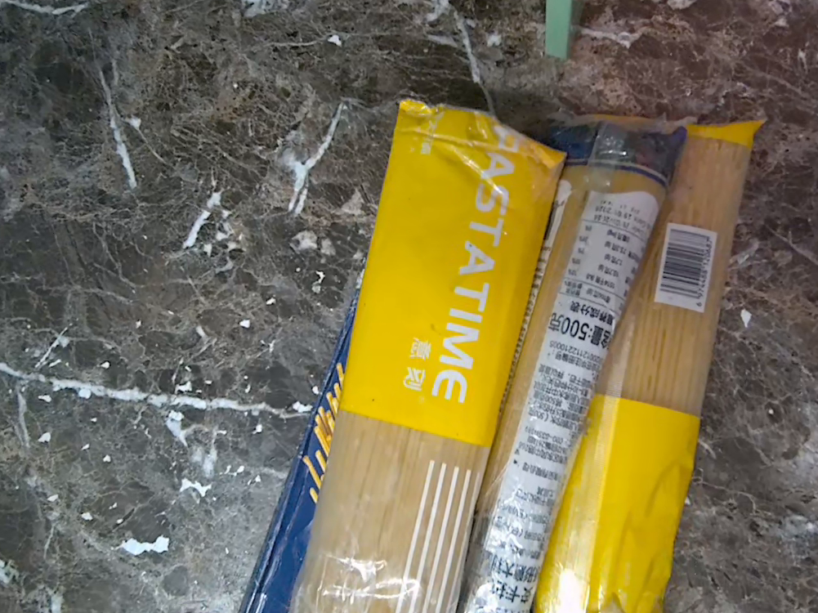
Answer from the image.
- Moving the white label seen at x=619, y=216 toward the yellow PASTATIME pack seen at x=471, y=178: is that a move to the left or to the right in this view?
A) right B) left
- B)
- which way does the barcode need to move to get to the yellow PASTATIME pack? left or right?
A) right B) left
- B)
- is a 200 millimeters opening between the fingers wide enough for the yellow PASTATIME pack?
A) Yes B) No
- A)
